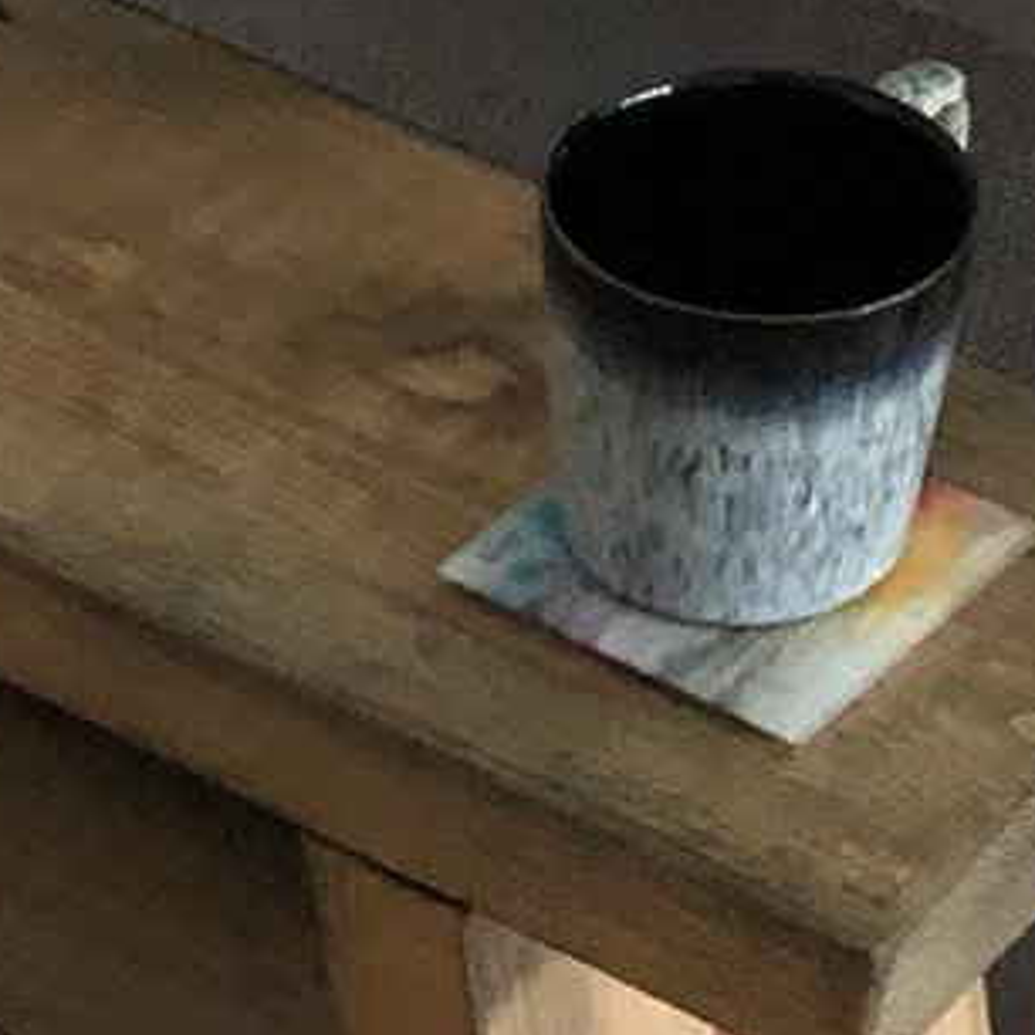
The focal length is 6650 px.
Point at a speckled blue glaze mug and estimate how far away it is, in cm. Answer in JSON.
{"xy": [755, 329], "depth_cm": 125.6}
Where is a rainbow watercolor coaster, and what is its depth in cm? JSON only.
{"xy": [752, 661], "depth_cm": 131.1}
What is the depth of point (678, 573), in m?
1.309
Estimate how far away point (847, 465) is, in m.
1.287
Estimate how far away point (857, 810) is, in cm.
128.6
